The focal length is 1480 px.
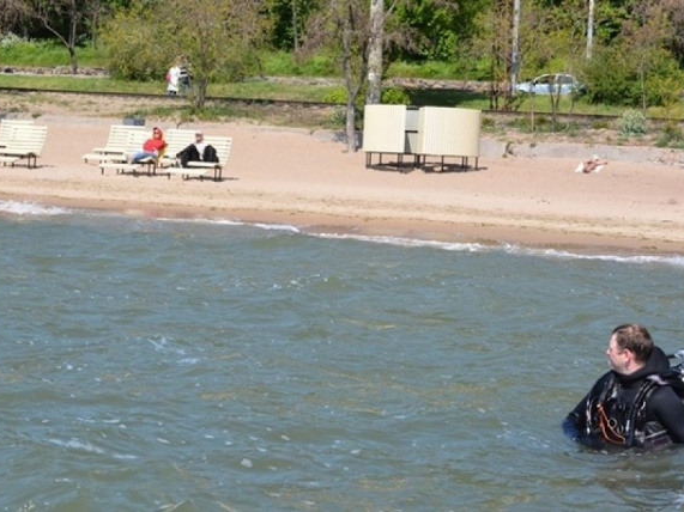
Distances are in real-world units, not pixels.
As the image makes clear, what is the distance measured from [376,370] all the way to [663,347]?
3024mm

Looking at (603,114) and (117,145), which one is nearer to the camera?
(117,145)

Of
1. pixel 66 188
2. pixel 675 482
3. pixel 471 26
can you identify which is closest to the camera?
pixel 675 482

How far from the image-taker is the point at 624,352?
29.5ft

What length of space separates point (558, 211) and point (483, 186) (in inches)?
112

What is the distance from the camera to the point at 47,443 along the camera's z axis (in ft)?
33.6

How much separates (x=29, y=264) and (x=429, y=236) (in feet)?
19.6

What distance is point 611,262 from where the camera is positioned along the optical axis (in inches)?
762

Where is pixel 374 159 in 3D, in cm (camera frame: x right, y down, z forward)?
(64, -191, 2930)

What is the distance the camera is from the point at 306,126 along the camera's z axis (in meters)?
33.0

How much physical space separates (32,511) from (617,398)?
370cm

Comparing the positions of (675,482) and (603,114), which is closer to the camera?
(675,482)

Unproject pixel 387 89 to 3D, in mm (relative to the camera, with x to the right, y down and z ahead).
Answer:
(1180, -4330, 38253)

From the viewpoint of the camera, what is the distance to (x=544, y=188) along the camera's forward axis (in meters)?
25.6

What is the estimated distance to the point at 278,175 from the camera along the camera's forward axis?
89.1ft

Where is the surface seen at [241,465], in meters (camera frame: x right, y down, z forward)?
(-0.67, 1.40, 9.83)

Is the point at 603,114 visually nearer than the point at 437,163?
No

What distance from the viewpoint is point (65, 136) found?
104 feet

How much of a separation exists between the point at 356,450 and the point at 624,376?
6.85 ft

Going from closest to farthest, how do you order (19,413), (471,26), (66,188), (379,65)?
(19,413)
(66,188)
(379,65)
(471,26)

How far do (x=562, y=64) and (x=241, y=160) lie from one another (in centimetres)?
1414

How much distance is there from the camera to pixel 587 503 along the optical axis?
9028 mm

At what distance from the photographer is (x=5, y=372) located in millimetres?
12289
